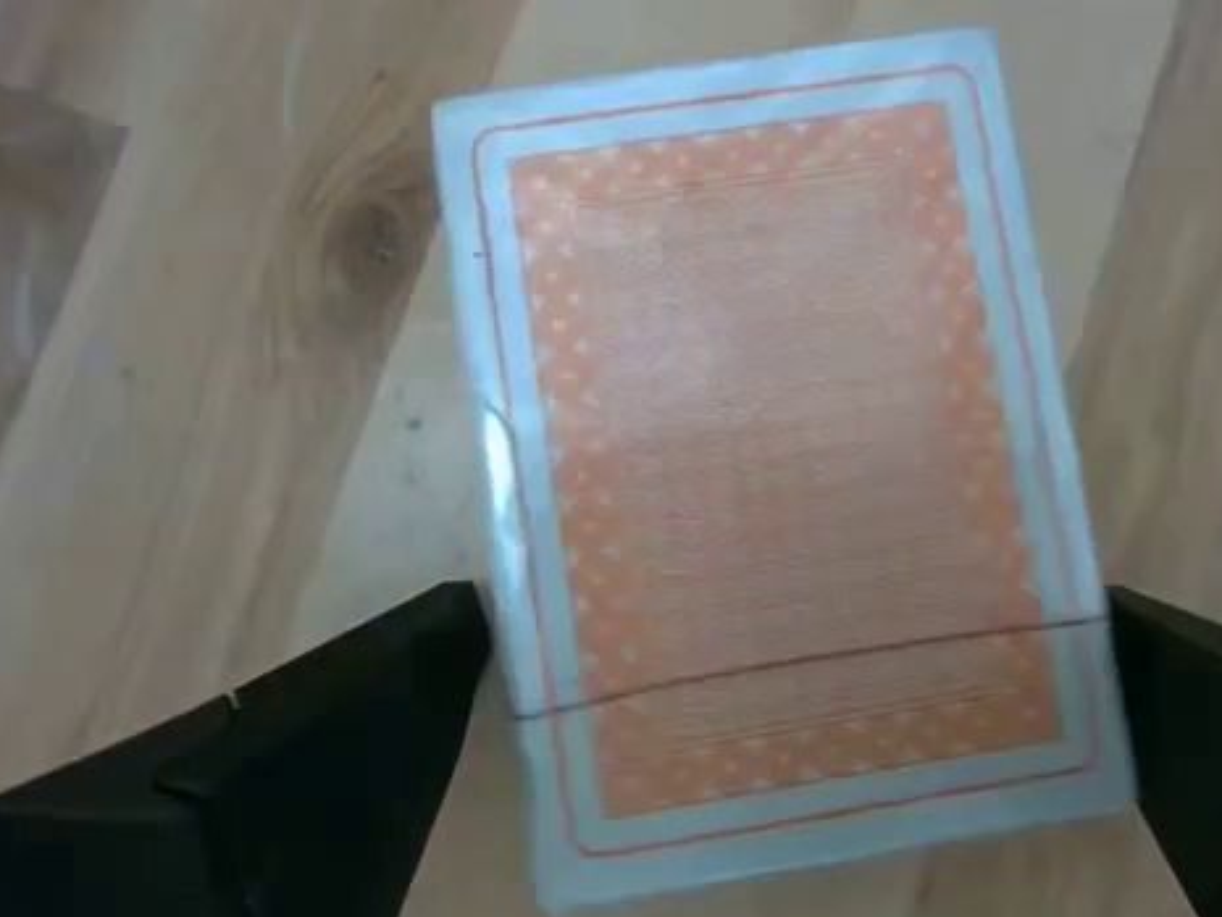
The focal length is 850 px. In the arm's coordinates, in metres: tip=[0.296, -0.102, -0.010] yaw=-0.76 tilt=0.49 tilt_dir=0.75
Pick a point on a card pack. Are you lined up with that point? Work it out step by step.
Card pack: pixel (781, 419)
Going straight down, the gripper lands at: (788, 629)
Error right in the picture ≈ -0.003 m
Error up in the picture ≈ 0.023 m
Picture right, in the arm's axes = (cos(yaw), sin(yaw)) = (cos(-0.76), sin(-0.76)) = (0.725, -0.689)
Picture up, in the arm's axes = (-sin(yaw), cos(yaw)) = (0.689, 0.725)
Move = error right × picture right + error up × picture up = -0.003 × (0.725, -0.689) + 0.023 × (0.689, 0.725) = (0.014, 0.019) m
Target = tip + move = (0.296, -0.102) + (0.014, 0.019) = (0.310, -0.083) m
Distance to move = √(0.014² + 0.019²) = 0.024 m
Lined up (within 0.02 m)? 0.024 ≥ 0.02, so no
